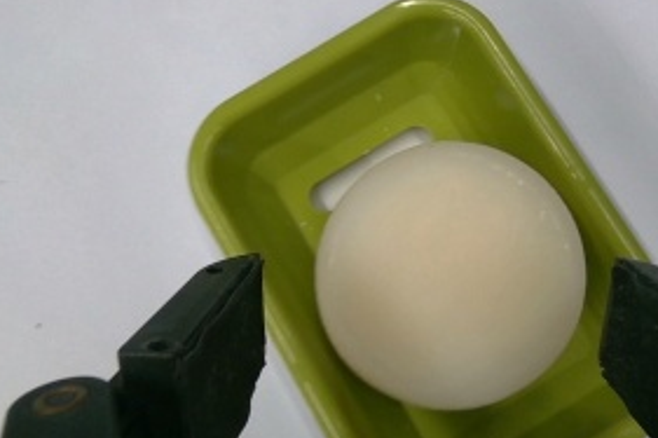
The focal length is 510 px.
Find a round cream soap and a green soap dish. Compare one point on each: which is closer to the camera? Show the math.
Round cream soap: at (450, 275), depth ≈ 11.7 cm
Green soap dish: at (275, 144), depth ≈ 15.0 cm
Comparison: 11.7 < 15.0
Closer to the camera: round cream soap
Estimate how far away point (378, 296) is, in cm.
11.9
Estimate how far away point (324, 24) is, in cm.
17.2
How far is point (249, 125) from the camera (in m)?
0.137
